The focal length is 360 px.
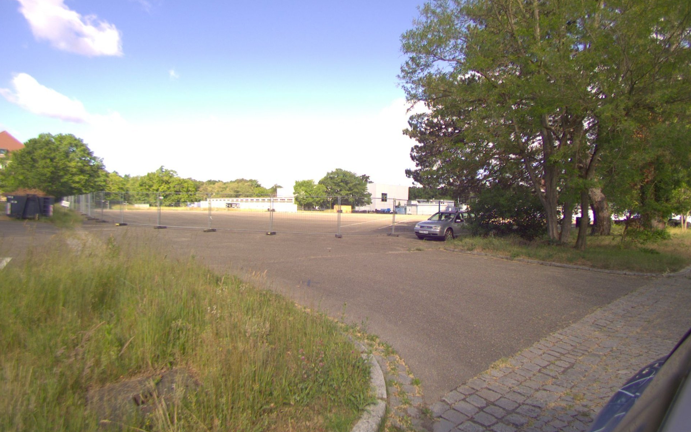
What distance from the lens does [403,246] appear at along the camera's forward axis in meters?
14.5

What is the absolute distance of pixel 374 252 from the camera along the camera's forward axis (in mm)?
12323

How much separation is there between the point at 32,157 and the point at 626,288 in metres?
79.4

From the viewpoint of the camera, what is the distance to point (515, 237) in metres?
14.1

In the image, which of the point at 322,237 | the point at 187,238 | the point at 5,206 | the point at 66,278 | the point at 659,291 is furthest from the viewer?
the point at 5,206

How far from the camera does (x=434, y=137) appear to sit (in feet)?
68.6

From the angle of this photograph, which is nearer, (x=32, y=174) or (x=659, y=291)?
(x=659, y=291)

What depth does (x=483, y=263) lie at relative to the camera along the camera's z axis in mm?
10405

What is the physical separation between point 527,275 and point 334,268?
4.59 metres

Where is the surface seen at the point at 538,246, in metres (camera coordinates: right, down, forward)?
(6.85, 1.04, 12.89)

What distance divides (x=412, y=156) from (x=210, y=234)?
1410 cm

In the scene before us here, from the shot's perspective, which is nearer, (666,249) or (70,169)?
(666,249)

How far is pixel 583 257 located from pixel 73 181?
9298 cm

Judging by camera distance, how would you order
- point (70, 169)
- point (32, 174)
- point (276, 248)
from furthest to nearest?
1. point (70, 169)
2. point (32, 174)
3. point (276, 248)

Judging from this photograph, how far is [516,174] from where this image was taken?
1703cm

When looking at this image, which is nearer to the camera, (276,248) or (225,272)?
(225,272)

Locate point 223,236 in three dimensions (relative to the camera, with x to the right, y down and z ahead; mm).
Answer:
(-5591, 890, 16367)

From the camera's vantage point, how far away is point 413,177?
2196cm

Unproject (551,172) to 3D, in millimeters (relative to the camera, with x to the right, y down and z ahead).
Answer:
(7633, -1562, 13418)

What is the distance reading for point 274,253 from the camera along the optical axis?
1119 cm

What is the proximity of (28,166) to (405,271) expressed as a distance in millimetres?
73124

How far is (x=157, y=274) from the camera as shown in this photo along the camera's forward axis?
218 inches

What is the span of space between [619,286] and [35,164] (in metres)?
77.5
